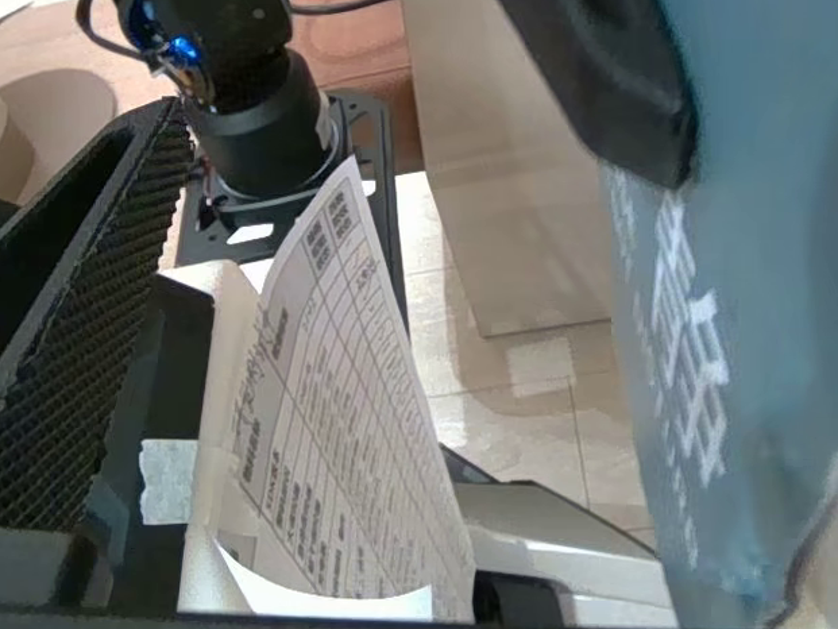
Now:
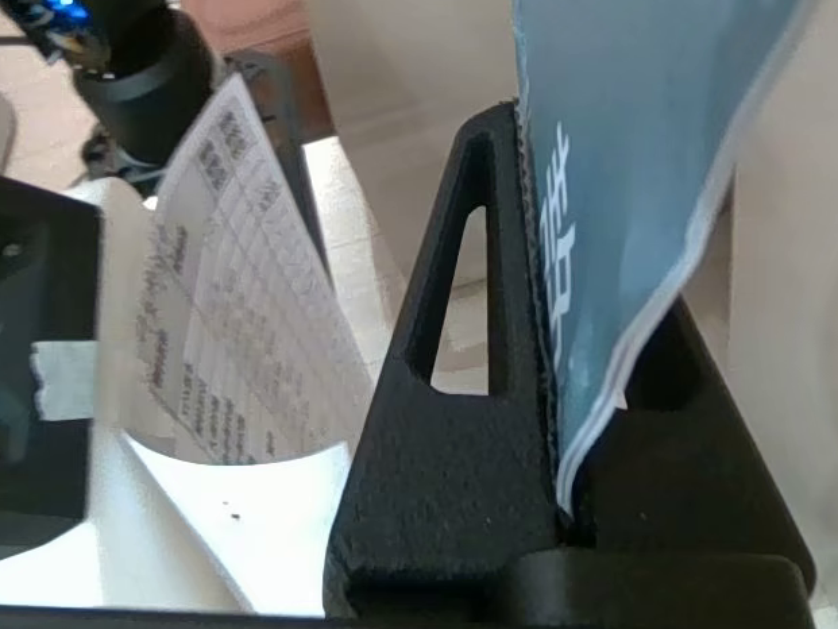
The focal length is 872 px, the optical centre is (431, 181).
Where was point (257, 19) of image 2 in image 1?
[361, 51]
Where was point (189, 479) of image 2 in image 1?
[270, 592]
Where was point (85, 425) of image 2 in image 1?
[181, 532]
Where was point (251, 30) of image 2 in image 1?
[354, 61]
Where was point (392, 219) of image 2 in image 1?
[469, 261]
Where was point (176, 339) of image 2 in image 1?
[267, 428]
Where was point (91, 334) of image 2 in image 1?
[194, 433]
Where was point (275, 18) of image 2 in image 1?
[380, 52]
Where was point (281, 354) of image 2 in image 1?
[360, 431]
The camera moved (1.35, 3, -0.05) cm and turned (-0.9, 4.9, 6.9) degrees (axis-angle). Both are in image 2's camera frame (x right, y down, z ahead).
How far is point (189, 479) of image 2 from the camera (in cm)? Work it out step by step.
Same point in image 1: (270, 592)
Lens distortion: small
Corrected for the turn = (270, 592) rotated by (0.9, -4.9, -6.9) degrees = (244, 603)
Parallax in y = 603 − 479 = 124 px
Pixels from centre = 603 − 181 = 422 px
Depth = (focal length × move down − pixels from centre × move ahead) ÷ parallax = (872 × 3 − 422 × (-0.05)) ÷ 124 = (2616 − (-21.1)) ÷ 124 = 2637.1 ÷ 124 = 21.3 cm
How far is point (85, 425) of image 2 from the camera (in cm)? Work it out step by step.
Same point in image 1: (181, 532)
Lens distortion: small
Corrected for the turn = (181, 532) rotated by (0.9, -4.9, -6.9) degrees = (145, 558)
Parallax in y = 558 − 425 = 133 px
Pixels from centre = 558 − 181 = 377 px
Depth = (focal length × move down − pixels from centre × move ahead) ÷ parallax = (872 × 3 − 377 × (-0.05)) ÷ 133 = (2616 − (-18.85)) ÷ 133 = 2634.85 ÷ 133 = 19.8 cm
